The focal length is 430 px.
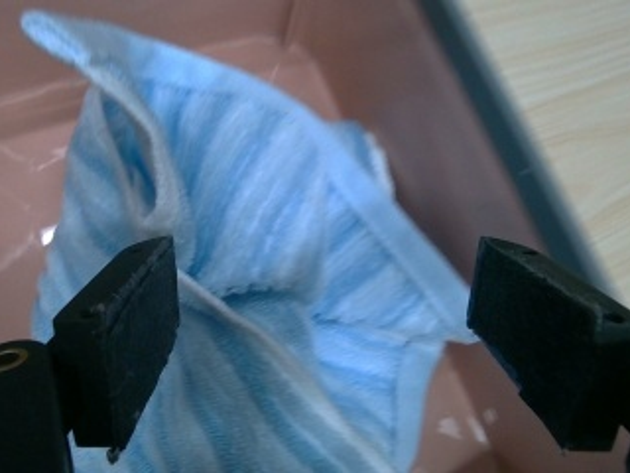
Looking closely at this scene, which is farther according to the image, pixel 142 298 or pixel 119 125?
pixel 119 125

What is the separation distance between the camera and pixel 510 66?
250 millimetres

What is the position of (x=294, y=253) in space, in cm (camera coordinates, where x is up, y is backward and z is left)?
(-0.6, -16.0, 0.8)

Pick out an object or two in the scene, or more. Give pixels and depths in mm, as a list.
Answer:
- crumpled light blue striped cloth (264, 286): 157 mm

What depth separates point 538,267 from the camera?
83 mm

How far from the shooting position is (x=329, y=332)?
168mm

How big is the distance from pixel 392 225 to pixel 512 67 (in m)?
0.147

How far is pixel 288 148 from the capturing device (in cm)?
16.3

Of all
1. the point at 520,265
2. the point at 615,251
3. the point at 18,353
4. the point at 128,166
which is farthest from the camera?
the point at 615,251

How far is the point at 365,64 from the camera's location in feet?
0.607

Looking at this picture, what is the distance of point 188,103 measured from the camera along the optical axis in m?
0.159

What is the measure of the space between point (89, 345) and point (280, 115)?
0.394ft

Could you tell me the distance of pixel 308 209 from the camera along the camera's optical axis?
16.3 cm

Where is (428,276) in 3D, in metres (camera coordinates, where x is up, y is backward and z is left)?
(-0.015, -0.165, -0.043)

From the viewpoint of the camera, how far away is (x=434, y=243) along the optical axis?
19.0cm

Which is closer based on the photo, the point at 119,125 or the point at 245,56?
the point at 119,125

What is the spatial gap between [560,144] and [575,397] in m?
0.210

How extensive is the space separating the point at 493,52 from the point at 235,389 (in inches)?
9.03
